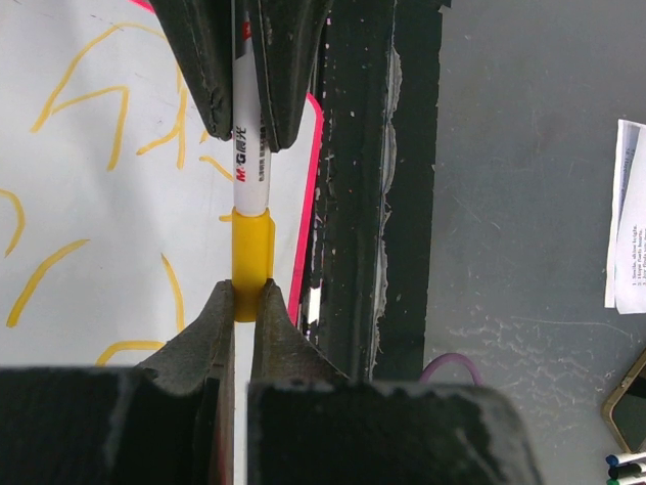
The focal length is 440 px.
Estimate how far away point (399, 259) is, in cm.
39.2
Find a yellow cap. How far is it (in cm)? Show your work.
Location: (252, 229)
Endpoints: (232, 265), (272, 265)
Apparent size = 272 - 232 = 40 px
Physical size ≈ 1.2 cm
Distance from the camera = focal length · physical size / apparent size = 440 · 1.2 / 40 = 13.2 cm
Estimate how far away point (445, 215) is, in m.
0.409
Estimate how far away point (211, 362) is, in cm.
8.4
